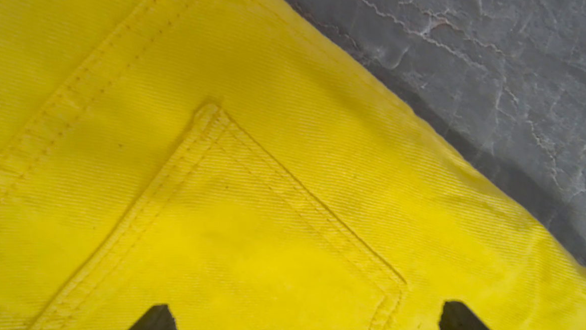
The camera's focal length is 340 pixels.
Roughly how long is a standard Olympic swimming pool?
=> An Olympic swimming pool is 50 metres long.
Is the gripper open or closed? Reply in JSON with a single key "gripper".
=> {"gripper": "open"}
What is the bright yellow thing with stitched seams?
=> It is a piece of clothing with a pocket, probably a pair of jeans.
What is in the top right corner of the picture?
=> It is a grey surface with pale, marble-like veins.
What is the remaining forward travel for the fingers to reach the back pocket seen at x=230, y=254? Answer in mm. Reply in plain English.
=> Looks like 42 mm.
